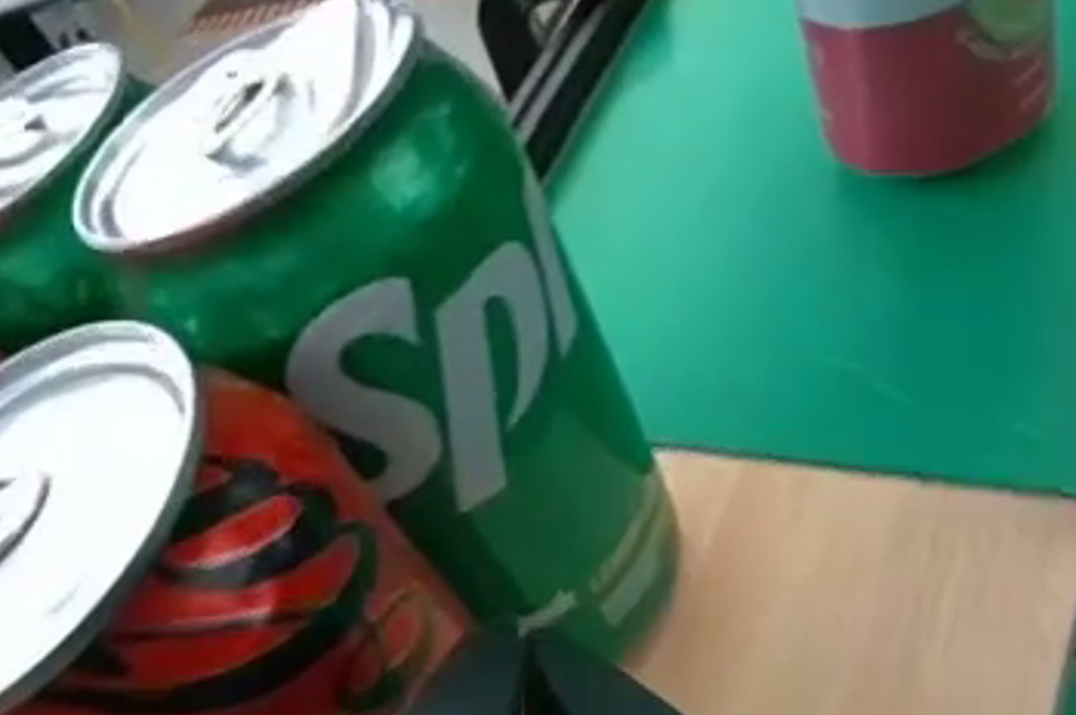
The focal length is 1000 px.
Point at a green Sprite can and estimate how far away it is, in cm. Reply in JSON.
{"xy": [312, 211], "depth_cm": 12.4}
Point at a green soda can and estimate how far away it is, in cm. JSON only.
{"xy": [10, 281], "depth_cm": 16.6}
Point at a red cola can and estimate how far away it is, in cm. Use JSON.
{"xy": [127, 617], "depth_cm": 9.2}
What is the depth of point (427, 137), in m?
0.13
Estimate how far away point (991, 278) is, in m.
0.27
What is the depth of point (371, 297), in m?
0.13
